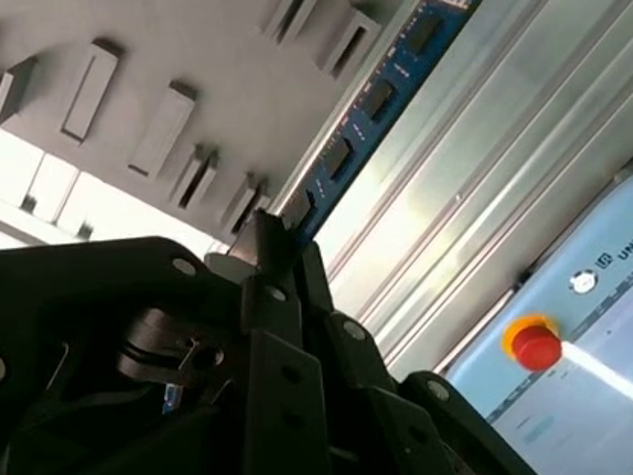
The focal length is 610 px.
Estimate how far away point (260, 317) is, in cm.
11.5
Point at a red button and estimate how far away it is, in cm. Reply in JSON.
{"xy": [536, 349], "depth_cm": 38.4}
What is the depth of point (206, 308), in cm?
11.8
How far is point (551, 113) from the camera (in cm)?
35.8
